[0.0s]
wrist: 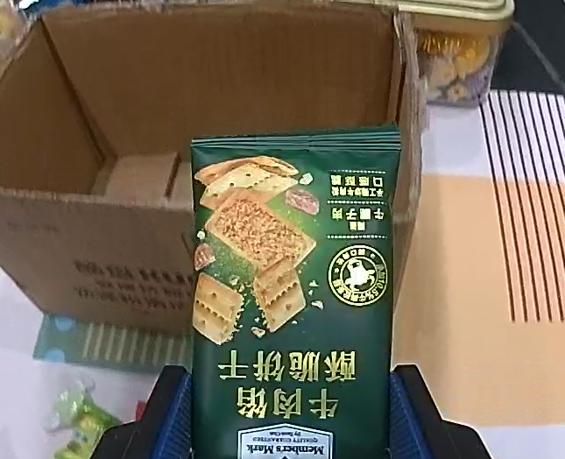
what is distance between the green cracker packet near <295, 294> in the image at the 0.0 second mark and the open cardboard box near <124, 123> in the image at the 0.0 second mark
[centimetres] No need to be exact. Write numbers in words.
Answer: thirty-one centimetres
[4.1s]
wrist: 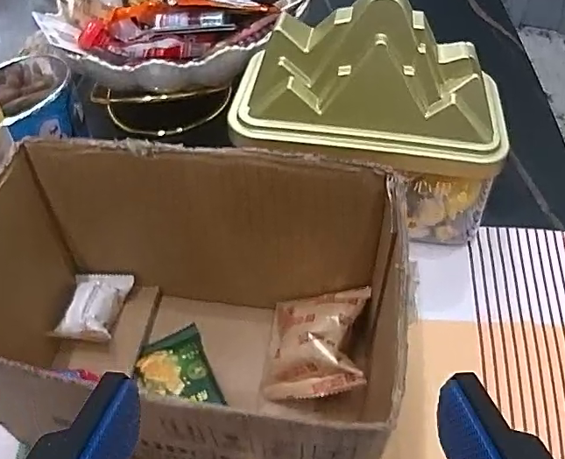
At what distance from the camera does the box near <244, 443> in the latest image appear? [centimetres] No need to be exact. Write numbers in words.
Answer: twenty-two centimetres
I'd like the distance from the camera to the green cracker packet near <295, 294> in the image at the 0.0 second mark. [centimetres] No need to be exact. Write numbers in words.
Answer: twelve centimetres
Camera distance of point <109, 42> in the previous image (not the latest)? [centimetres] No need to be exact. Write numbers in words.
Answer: thirty-three centimetres
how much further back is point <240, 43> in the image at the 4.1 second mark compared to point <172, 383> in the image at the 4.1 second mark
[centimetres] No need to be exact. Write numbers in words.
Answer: thirteen centimetres
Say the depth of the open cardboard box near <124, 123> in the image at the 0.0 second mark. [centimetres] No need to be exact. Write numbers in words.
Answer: thirty-nine centimetres
